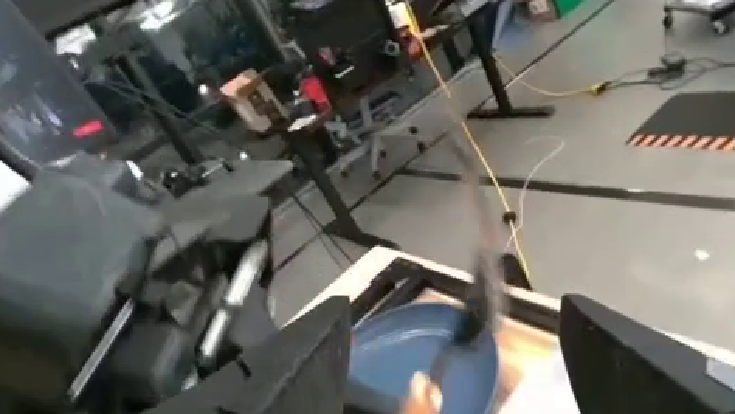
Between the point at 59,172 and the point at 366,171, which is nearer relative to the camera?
the point at 59,172

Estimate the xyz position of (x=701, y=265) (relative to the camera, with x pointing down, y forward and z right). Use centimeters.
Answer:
(19.8, 158.6, 113.2)

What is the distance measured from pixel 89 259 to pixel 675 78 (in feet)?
10.57

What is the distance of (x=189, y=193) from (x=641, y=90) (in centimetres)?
260.9

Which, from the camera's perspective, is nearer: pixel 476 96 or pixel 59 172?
pixel 59 172

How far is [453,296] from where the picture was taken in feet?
2.08

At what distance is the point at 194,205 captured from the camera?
1.05m

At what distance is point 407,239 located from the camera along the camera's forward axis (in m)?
2.62

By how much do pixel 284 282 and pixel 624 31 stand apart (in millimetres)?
3018

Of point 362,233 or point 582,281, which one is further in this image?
point 362,233

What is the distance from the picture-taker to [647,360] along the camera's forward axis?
0.07 metres

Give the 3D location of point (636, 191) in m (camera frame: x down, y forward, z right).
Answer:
(-0.068, 2.053, 1.155)

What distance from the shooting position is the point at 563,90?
3.22 meters

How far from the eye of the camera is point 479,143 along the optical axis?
3186 millimetres

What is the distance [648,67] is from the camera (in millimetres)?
2925

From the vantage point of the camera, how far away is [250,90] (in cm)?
250.0

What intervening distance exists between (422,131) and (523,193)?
146.3 cm

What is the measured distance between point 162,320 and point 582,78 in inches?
138.83

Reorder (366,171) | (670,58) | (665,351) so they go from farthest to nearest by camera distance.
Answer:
(366,171) → (670,58) → (665,351)

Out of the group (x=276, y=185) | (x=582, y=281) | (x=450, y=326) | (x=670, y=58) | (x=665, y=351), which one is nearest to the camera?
(x=665, y=351)

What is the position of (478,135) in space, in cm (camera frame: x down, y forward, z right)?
(-47.5, 331.8, 74.6)

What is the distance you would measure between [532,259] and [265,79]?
5.288 ft

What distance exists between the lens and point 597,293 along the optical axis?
5.599 feet
